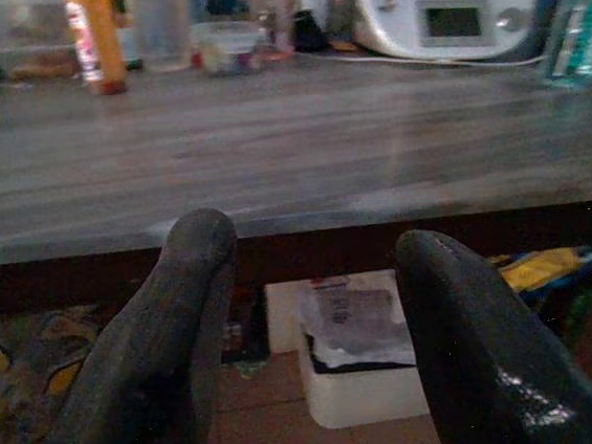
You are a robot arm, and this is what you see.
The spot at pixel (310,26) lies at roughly 0.743m from the camera.
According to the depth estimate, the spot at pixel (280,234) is 0.277m from the camera.
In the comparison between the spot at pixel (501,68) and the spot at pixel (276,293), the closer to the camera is the spot at pixel (501,68).
